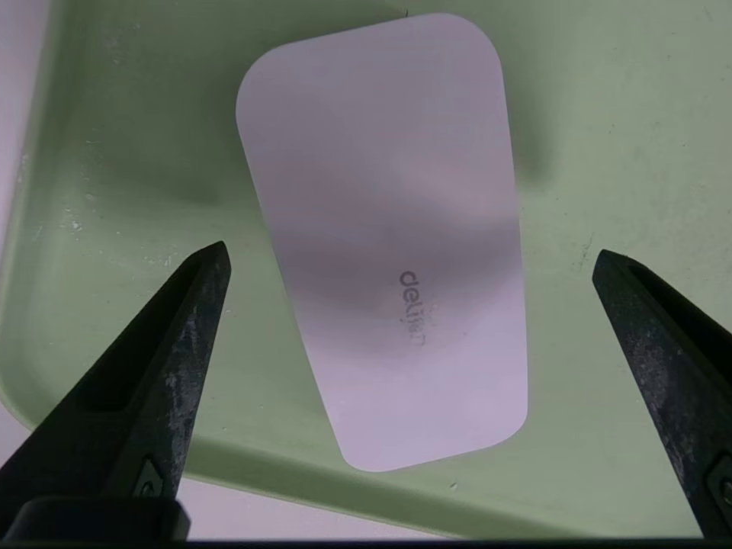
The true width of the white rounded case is 0.06 meters.
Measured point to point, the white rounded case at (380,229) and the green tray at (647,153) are 0.09 meters apart.
